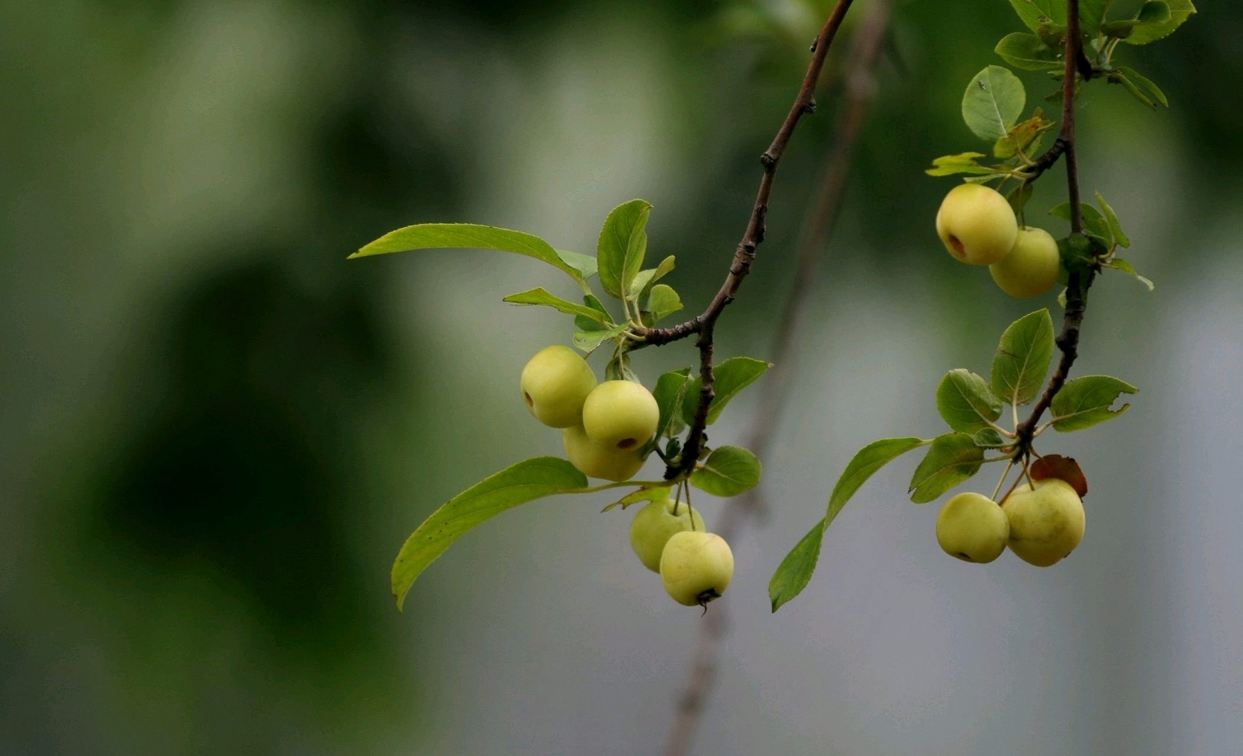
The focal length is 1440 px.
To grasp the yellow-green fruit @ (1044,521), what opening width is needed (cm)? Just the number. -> 2.1
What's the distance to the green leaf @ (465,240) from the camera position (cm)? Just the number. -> 33.9
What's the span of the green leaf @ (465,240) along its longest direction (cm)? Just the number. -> 5.4
